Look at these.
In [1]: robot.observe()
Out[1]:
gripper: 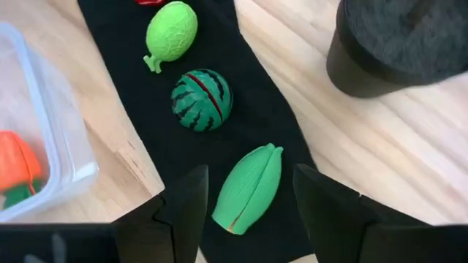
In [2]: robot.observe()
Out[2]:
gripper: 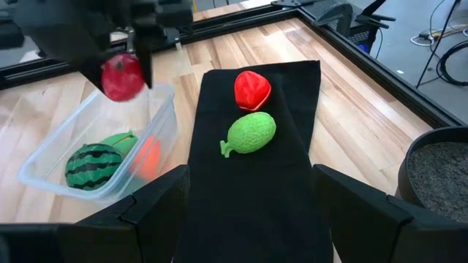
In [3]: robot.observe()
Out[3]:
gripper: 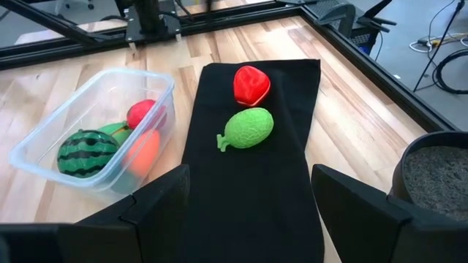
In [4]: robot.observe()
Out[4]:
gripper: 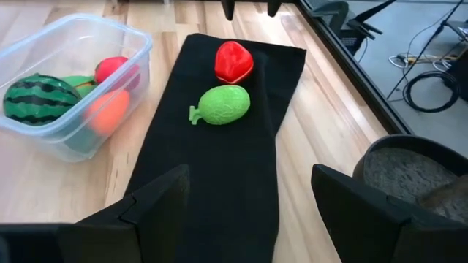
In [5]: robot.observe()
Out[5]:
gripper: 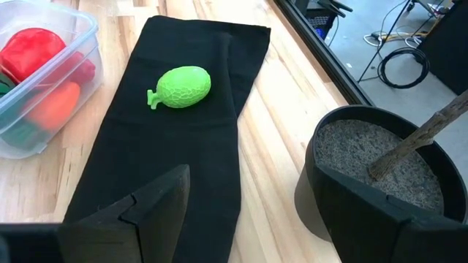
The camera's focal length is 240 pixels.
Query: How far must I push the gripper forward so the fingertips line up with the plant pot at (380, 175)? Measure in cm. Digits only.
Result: 6.8
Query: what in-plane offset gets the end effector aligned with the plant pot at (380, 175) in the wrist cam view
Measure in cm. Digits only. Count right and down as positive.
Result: 10.7, 4.1
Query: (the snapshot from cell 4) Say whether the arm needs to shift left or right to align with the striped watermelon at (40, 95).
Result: left
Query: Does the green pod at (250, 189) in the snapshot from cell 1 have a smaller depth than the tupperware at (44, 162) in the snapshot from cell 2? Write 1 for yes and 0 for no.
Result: 1
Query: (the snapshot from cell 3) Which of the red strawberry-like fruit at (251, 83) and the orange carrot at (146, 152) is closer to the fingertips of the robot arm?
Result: orange carrot
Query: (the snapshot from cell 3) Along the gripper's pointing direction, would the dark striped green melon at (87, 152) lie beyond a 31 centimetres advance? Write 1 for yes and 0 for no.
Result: 0
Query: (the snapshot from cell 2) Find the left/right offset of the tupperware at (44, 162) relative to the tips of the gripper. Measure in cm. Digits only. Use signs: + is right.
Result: -22.4
